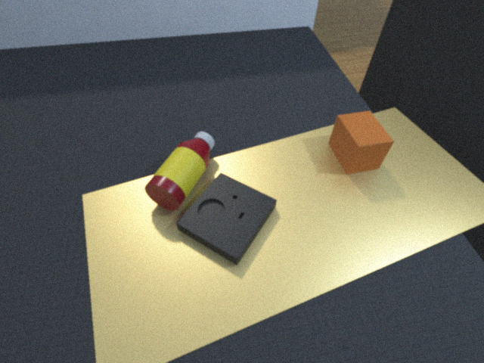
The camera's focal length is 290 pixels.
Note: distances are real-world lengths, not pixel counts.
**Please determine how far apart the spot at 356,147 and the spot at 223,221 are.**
201 millimeters

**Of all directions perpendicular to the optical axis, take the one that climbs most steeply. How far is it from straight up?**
51°

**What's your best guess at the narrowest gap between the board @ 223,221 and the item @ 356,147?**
122 millimeters

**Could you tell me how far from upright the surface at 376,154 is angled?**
0°

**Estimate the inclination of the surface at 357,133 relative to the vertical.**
90°

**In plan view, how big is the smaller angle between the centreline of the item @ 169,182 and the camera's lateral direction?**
66°

